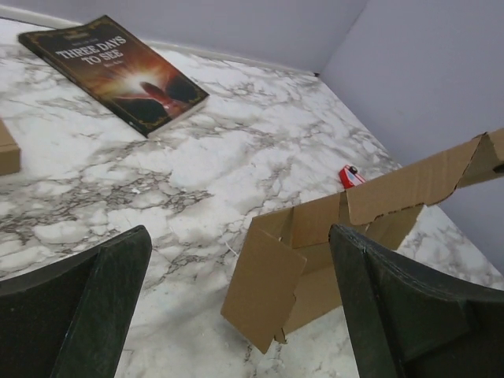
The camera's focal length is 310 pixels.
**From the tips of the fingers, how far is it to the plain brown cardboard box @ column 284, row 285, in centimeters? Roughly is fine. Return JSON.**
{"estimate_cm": 8}

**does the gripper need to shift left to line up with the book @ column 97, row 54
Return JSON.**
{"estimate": true}

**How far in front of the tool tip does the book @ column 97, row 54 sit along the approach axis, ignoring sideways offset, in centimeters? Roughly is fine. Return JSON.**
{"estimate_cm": 34}

